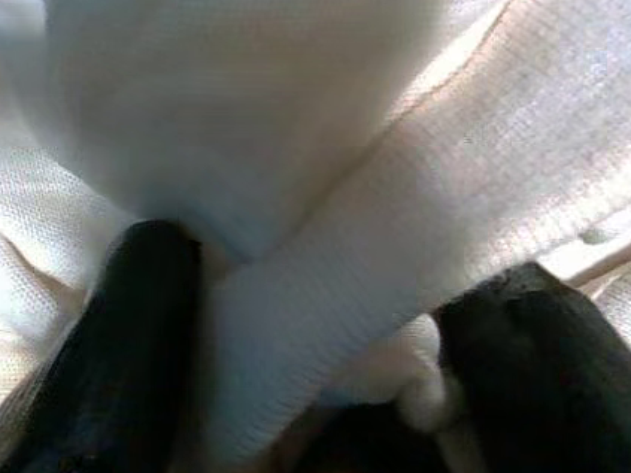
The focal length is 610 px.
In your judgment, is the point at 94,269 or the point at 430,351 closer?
the point at 430,351

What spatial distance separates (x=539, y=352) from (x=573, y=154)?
0.024m

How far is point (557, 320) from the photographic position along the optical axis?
0.234 ft

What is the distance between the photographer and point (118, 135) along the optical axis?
0.082m

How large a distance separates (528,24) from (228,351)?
0.167ft

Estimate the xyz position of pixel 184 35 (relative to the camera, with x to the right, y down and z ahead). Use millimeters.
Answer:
(-16, -25, 73)

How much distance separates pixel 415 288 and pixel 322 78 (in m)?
0.026

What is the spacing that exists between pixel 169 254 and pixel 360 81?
0.113 ft

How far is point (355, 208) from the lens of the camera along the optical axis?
68 millimetres

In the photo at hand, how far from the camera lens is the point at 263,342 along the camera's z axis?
72 millimetres

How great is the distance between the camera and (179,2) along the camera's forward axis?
0.239 ft

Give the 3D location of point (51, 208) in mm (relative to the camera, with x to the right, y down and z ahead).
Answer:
(-42, -4, 93)

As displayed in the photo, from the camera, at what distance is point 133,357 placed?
0.212 feet

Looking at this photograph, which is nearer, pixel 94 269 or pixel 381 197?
pixel 381 197

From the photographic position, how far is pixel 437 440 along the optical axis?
77 mm

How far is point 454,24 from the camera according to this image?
0.210 feet

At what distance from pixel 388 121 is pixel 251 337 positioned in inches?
1.20

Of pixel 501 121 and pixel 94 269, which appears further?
pixel 94 269

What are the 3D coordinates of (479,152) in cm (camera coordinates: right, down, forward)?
(1.7, -0.9, 6.2)

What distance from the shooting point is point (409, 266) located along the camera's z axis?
64mm

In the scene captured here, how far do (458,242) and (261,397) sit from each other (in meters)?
0.030
